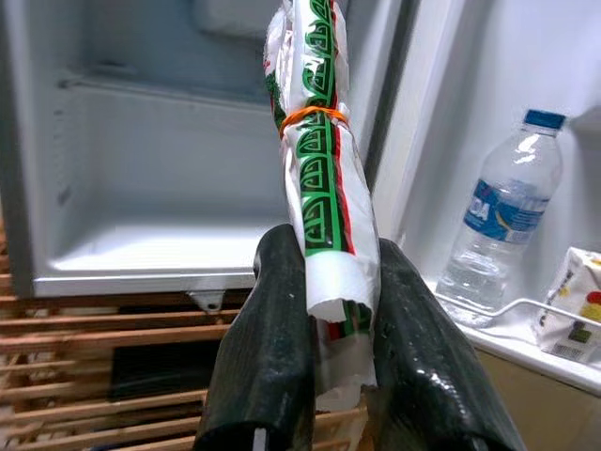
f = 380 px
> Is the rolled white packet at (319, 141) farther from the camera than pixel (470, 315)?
no
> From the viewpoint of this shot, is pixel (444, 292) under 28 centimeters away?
no
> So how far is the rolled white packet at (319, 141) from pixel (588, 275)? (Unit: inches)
approximately 13.9 inches
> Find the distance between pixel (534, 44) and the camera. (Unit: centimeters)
approximately 33.9 centimeters
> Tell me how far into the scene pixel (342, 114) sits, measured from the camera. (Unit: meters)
approximately 0.099 meters
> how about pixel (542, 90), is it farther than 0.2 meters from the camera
yes
